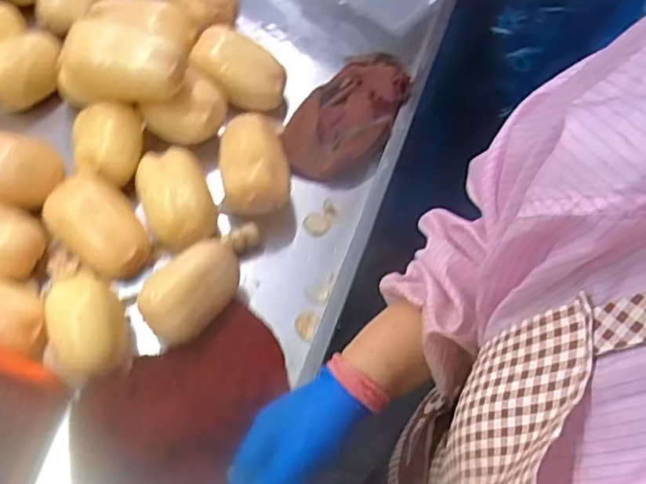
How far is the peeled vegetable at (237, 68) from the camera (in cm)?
74.7
